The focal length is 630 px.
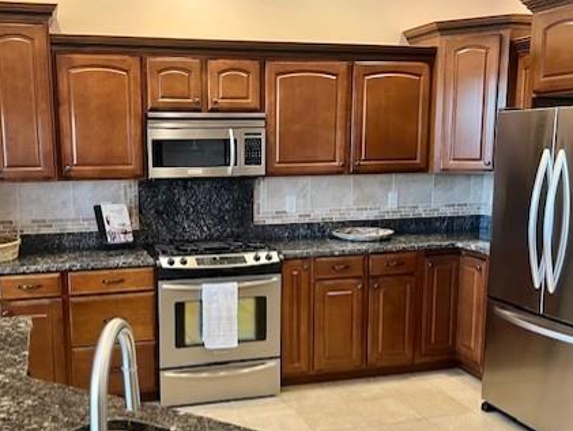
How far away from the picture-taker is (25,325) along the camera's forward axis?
2.35 metres

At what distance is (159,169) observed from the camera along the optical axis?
3.89 m

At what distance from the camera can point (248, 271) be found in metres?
3.88

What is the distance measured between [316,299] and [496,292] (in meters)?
1.09

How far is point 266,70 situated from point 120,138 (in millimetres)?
1045

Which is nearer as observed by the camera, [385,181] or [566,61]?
[566,61]

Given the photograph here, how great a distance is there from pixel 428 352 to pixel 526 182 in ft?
5.08

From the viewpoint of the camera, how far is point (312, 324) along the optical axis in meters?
4.15

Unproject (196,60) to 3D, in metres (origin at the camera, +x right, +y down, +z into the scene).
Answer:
(-0.57, -0.97, 3.99)

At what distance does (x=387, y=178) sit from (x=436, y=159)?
1.43 feet

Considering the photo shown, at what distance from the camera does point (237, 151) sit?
4039 millimetres

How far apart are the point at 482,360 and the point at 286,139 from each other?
194 centimetres

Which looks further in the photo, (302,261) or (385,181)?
(385,181)

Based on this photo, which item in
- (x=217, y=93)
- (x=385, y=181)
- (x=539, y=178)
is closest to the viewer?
(x=539, y=178)

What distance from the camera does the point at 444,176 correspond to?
500cm

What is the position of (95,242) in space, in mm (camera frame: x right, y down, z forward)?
(-1280, 181, 4139)

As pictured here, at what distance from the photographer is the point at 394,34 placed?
4.78 metres

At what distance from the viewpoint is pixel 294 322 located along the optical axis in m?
4.10

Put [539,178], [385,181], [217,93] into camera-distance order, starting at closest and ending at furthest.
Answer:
[539,178] < [217,93] < [385,181]

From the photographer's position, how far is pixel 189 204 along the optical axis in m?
4.35

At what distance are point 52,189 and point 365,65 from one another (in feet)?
7.37

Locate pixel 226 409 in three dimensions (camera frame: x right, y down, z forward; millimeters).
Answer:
(-368, 1198, 3802)

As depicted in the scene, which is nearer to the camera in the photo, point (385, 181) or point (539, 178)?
point (539, 178)
